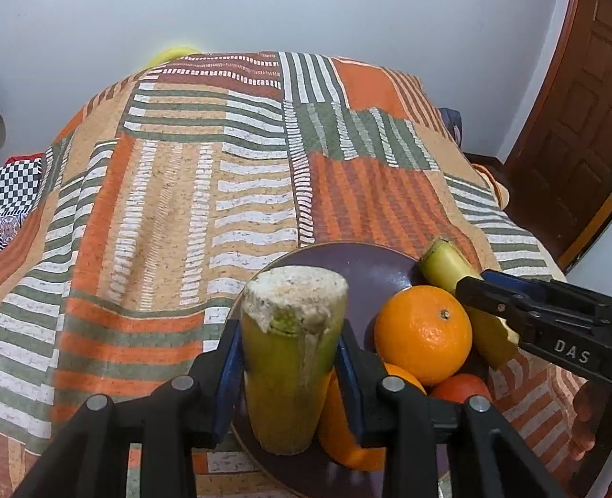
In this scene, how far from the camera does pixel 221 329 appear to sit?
0.599ft

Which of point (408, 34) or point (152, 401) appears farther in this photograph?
point (408, 34)

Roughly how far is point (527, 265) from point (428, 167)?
0.188m

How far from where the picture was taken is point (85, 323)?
14.8 cm

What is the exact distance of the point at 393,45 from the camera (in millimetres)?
1056

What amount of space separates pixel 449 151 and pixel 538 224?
5.751 ft

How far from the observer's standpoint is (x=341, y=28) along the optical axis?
3.132 ft

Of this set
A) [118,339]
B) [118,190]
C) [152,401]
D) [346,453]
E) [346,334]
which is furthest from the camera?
[118,190]

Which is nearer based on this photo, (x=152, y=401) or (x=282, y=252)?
(x=152, y=401)

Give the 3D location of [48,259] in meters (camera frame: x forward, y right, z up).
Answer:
(0.206, -0.253, -0.009)

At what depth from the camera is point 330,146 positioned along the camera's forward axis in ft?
1.112

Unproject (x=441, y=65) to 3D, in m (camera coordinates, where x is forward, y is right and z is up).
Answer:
(1.177, 0.709, 0.936)

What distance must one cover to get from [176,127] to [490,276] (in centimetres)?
34.2

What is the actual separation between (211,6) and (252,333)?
1168 mm

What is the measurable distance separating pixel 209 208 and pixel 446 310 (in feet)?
0.719

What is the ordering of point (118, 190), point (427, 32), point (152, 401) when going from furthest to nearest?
point (427, 32) > point (118, 190) > point (152, 401)

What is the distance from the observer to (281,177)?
0.296m

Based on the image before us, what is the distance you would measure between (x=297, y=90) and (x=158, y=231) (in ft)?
0.993

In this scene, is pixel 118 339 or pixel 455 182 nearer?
pixel 118 339

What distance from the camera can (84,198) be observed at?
0.194 meters

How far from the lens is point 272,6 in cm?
81.9

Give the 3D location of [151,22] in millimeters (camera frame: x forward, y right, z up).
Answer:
(714, -544, 829)

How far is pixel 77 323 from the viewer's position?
0.142 m
